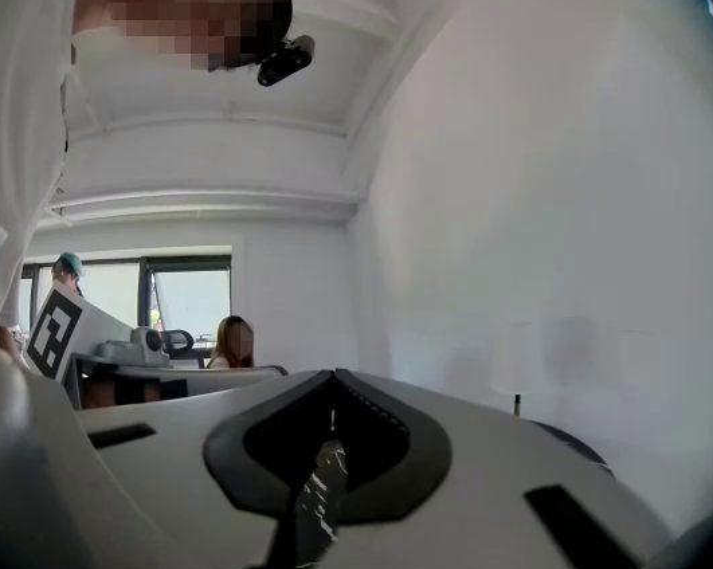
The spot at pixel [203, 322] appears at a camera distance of 1.61 metres.
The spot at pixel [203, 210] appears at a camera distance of 1.29 metres.
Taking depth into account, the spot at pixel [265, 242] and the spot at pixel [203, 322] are 0.99 metres apart.
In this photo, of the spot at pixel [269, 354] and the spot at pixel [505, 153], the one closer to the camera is the spot at pixel [505, 153].
